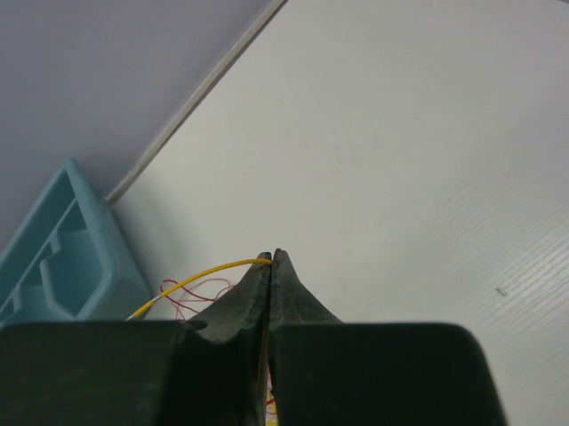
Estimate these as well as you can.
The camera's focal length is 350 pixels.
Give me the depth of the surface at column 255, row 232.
That's 389 mm.
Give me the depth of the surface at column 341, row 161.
That's 355 mm.
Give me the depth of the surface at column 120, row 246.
That's 454 mm.
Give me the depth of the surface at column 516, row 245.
That's 245 mm.
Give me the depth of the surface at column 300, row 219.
That's 361 mm.
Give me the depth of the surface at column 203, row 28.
That's 506 mm.
